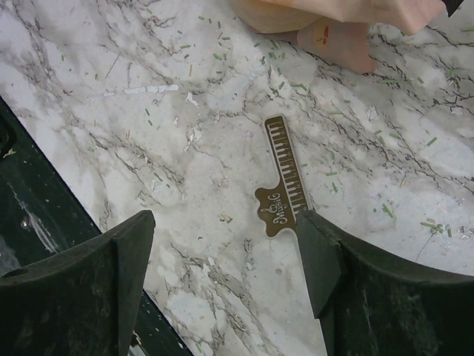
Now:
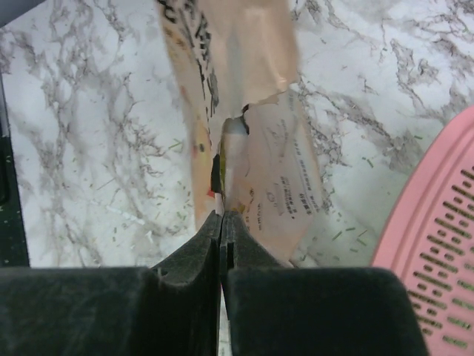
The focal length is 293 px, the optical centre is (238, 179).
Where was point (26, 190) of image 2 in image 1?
[28, 119]
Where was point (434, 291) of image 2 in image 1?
out of view
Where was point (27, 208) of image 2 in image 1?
[39, 136]
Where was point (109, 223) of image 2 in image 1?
[137, 107]
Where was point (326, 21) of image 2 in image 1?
out of view
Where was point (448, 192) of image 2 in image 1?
out of view
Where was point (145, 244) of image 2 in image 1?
[190, 110]
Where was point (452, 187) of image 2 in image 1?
out of view
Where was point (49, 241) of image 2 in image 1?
[79, 160]
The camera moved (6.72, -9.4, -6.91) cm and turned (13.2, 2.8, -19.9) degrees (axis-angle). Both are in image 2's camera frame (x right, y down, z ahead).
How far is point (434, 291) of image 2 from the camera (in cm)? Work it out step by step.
In image 1: out of view, so can't triangulate
Estimated depth ~ 19.3 cm
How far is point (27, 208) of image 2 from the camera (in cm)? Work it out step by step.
In image 1: (39, 136)
Lens distortion: small
Corrected for the turn = (39, 136) rotated by (-13.2, -2.8, 19.9) degrees = (40, 135)
Disparity in y = 135 - 208 = -73 px
Pixels from centre = 135 - 179 = -44 px
Depth = (focal length * move down - pixels from centre * move ahead) / disparity = (293 * (-9.4) - (-44) * (-6.91)) / (-73) = (-2754.2 - 304.04) / (-73) = -3058.24 / (-73) = 41.9 cm
